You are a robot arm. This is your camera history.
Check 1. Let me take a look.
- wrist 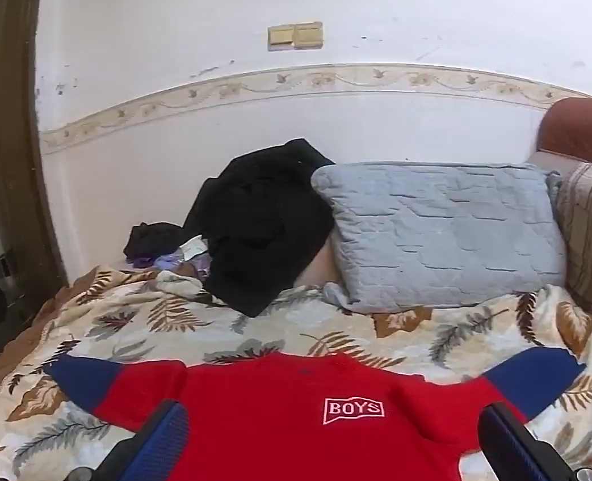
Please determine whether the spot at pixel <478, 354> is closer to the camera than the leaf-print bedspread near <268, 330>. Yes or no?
Yes.
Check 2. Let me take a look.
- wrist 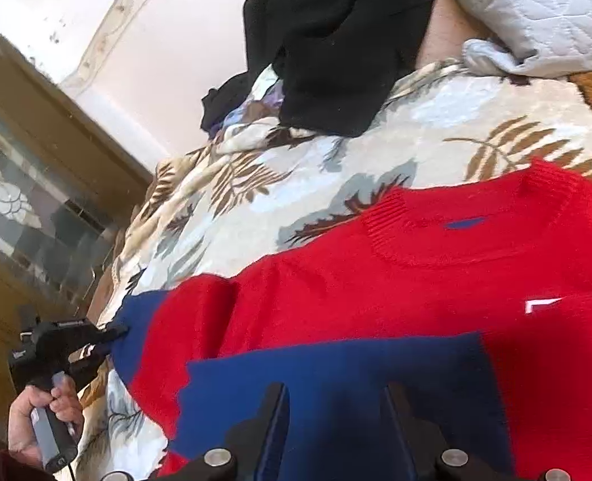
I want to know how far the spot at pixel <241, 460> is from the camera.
0.073 m.
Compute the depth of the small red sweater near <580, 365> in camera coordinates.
0.107 m.
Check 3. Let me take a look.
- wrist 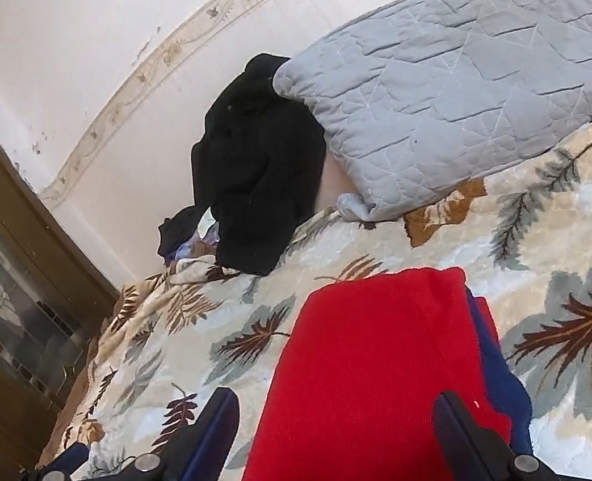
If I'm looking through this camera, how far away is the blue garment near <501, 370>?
0.182 m.
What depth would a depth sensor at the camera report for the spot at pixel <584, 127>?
0.322 m.
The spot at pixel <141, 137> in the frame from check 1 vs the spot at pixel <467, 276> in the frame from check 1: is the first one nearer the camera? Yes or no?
No.
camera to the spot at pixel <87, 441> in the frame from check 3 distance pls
0.460 m.
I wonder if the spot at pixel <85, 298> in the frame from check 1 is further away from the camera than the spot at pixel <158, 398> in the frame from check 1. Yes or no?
Yes.
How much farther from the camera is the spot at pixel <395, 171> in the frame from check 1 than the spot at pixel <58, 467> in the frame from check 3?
0.584 m.
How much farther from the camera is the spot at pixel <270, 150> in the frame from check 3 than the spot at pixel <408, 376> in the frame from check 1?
0.166 m.
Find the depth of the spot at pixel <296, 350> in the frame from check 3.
0.279 m.
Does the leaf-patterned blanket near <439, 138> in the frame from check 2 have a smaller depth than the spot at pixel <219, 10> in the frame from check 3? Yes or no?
Yes.
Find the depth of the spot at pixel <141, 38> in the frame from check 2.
0.871 m.
